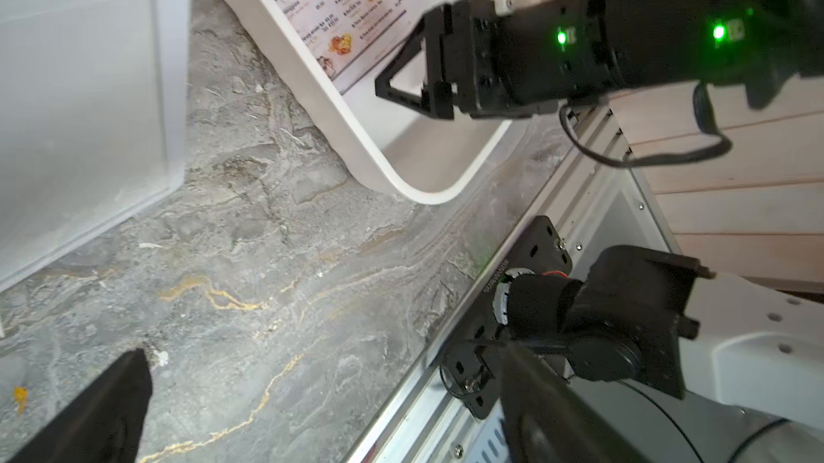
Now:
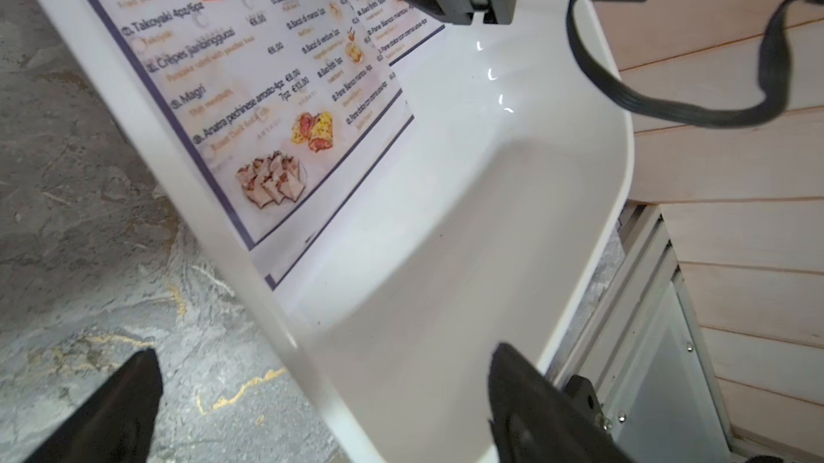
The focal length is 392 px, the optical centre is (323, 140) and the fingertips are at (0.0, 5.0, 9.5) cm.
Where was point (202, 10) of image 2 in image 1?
out of view
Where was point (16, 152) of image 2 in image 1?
[192, 69]
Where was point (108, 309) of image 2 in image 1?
[243, 147]
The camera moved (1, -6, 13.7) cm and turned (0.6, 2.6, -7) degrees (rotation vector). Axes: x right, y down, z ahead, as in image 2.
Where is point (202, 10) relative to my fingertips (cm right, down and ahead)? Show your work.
In image 1: out of view, so can't triangulate
Depth: about 17.3 cm
Right of the camera: about -5.3 cm
Down from the camera: about -5.4 cm
From the fingertips = (right, down, depth) - fingertips = (-5.3, -5.4, 17.3) - (0.0, 5.0, 9.5) = (-5.3, -10.4, 7.8) cm
Is that point where the fingertips would close? no
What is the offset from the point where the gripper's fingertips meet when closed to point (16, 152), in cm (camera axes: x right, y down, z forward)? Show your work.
In image 1: (192, 69)
Lens distortion: small
With the camera's turn undone = (192, 69) rotated by (-0.6, -2.6, 7) degrees = (182, 55)
Shift in x = 182 - 16 = 166 px
Pixels from centre = 182 - 323 = -141 px
Depth = (focal length * move right - pixels from centre * move ahead) / shift = (392 * 1 - (-141) * 13.7) / 166 = (392 - (-1931.7)) / 166 = 2323.7 / 166 = 14.0 cm
Right of the camera = (x - centre x) * depth / focal length = (16 - 323) * 14.0 / 392 = -11.0 cm
Down from the camera = (y - centre y) * depth / focal length = (152 - 140) * 14.0 / 392 = 0.4 cm
From the fingertips = (right, down, depth) - fingertips = (-11.0, 0.4, 14.0) - (0.0, 5.0, 9.5) = (-11.0, -4.6, 4.5) cm
Is that point where the fingertips would close? no
